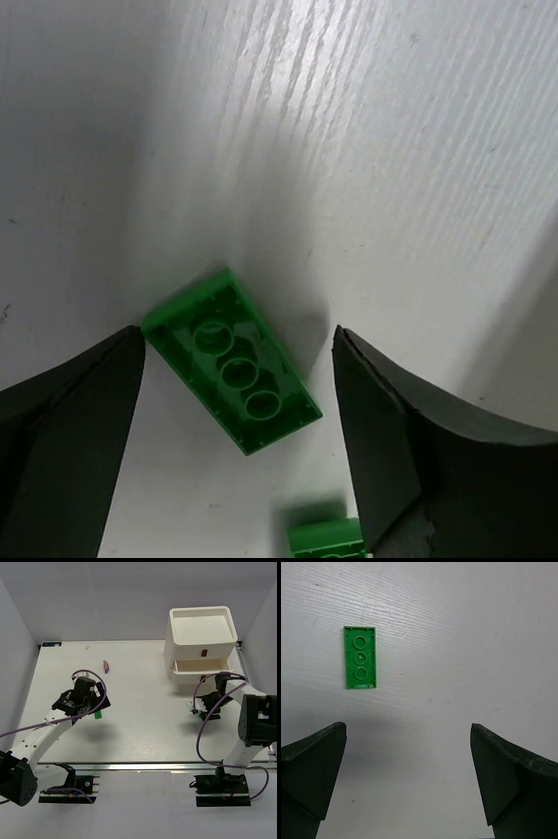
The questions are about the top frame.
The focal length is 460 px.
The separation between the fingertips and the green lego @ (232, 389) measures 0.02 metres.
